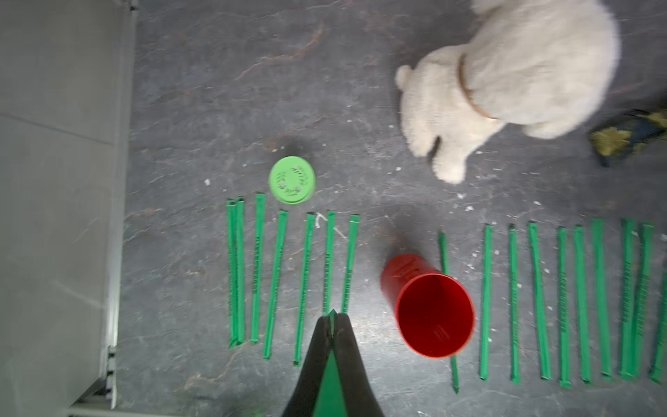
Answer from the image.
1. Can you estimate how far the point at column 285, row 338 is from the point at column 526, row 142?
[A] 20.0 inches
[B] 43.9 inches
[A]
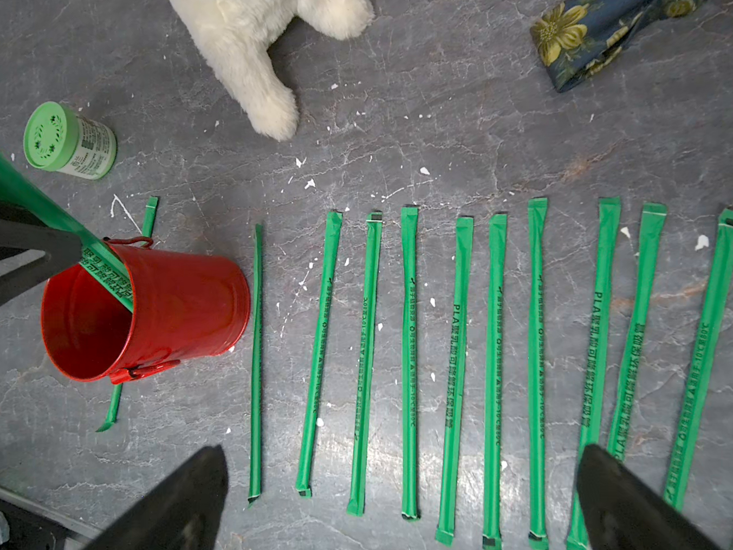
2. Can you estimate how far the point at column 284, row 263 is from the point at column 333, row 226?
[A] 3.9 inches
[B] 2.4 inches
[B]
